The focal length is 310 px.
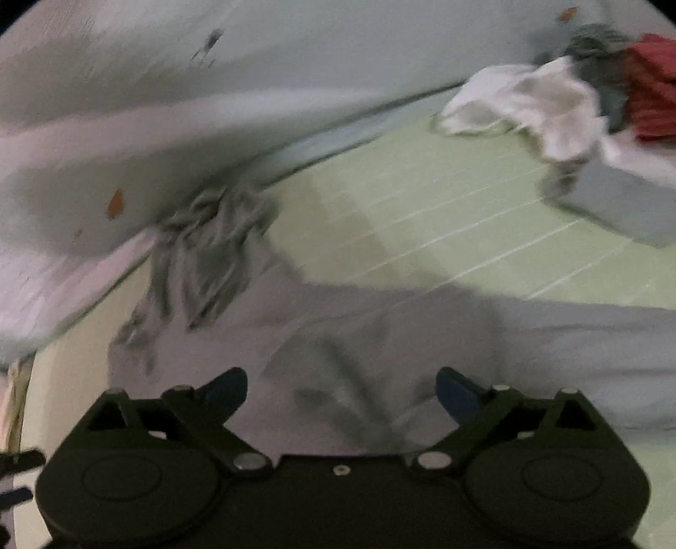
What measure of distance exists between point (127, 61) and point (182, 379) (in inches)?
15.86

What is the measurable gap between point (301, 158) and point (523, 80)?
0.378 meters

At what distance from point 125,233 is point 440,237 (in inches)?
19.83

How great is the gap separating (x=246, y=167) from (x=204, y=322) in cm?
27.1

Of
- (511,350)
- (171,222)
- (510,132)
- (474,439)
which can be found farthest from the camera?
(171,222)

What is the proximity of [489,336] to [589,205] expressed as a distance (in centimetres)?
17.2

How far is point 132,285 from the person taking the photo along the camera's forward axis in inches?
17.09

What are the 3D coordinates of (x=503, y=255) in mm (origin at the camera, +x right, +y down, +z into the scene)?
(136, -33, 247)

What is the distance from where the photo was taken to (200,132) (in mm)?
379

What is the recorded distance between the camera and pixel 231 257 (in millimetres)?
341

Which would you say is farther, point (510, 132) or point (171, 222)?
point (171, 222)

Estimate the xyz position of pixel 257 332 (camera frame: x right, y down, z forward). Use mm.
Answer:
(-71, 32, 257)

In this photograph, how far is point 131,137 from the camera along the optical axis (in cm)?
34.1

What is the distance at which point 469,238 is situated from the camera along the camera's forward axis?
0.270m

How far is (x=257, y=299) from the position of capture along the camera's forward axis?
280mm

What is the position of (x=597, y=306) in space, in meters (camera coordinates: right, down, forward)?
(0.193, 0.010, 0.186)

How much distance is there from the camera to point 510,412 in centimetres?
7.4

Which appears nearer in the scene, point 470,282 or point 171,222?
point 470,282

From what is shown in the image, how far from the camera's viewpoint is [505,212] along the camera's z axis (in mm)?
274

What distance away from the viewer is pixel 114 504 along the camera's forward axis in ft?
0.112

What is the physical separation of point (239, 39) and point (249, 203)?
0.766 ft

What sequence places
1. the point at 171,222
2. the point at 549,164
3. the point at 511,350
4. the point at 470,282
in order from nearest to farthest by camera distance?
the point at 511,350, the point at 470,282, the point at 549,164, the point at 171,222

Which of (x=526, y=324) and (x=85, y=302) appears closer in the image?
(x=526, y=324)
